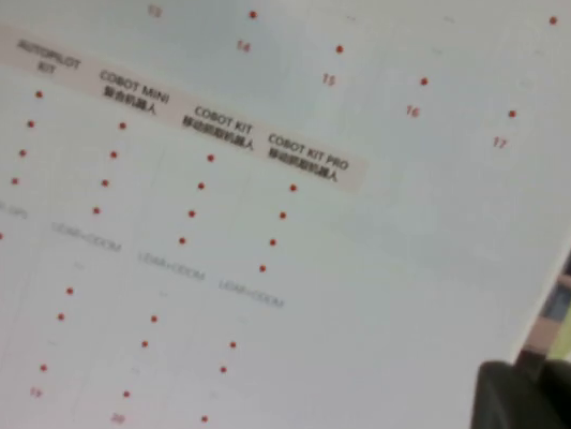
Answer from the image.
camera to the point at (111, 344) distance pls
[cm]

Roughly 21.9 cm.

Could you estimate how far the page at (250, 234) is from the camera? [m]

The page at (250, 234) sits about 0.212 m away.

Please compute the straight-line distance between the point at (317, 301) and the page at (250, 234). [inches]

Straight line: 1.3 in.

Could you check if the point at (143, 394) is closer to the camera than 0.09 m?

no

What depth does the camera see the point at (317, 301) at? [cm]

21.4 cm, roughly.

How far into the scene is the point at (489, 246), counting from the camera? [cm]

I'd estimate 20.9 cm.

